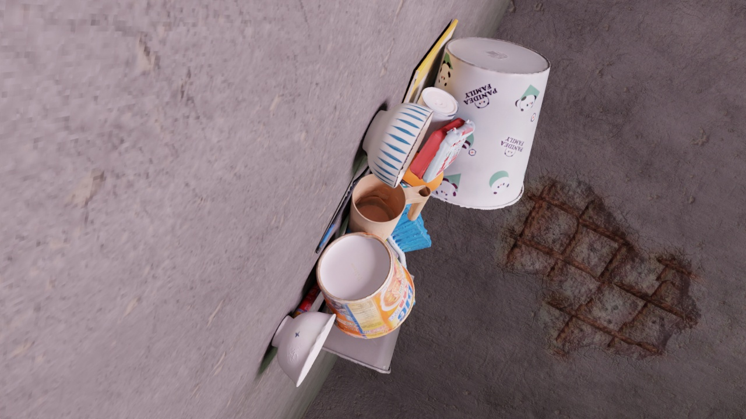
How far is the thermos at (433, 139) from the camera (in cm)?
94.8
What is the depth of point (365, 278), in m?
0.79
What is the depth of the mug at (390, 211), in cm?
85.9
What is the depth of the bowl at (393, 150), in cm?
71.9
